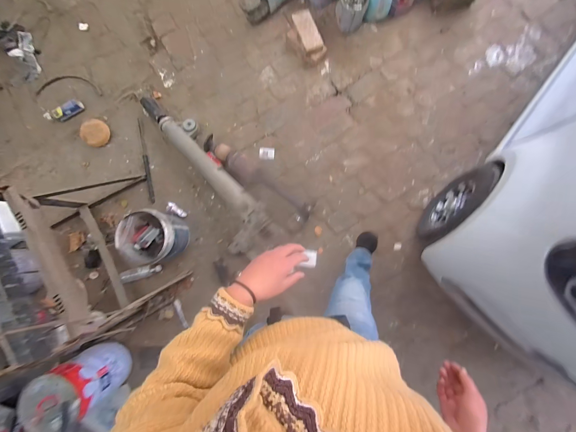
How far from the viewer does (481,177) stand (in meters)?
1.117

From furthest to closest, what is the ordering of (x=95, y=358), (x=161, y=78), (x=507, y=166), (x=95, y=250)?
1. (x=161, y=78)
2. (x=95, y=250)
3. (x=95, y=358)
4. (x=507, y=166)

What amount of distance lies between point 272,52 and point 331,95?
42.4 centimetres

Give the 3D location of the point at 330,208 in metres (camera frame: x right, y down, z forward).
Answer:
(0.239, -0.041, 1.444)

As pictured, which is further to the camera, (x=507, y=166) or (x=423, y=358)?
(x=423, y=358)

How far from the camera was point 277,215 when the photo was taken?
1316 millimetres

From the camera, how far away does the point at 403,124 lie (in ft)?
4.807

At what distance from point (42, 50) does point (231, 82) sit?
1.216 meters

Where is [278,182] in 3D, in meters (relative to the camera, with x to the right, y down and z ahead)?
(-0.050, -0.182, 1.419)

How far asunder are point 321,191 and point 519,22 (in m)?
1.406

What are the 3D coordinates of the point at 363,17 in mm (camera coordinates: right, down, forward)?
(415, -1092, 1429)

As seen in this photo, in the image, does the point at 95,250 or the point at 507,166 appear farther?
the point at 95,250

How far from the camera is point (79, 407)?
997 mm

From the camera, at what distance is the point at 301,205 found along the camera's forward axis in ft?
4.593

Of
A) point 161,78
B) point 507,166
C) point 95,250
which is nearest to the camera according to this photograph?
point 507,166

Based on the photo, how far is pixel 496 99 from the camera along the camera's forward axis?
1.394 metres

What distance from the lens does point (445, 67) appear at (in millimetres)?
1428

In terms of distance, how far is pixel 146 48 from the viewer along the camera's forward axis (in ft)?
5.115

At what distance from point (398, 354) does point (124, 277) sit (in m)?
1.514

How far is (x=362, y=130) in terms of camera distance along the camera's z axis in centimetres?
147.8

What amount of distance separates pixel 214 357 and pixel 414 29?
1855mm

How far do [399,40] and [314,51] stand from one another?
1.632 feet

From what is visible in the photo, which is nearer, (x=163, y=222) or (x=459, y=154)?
(x=163, y=222)
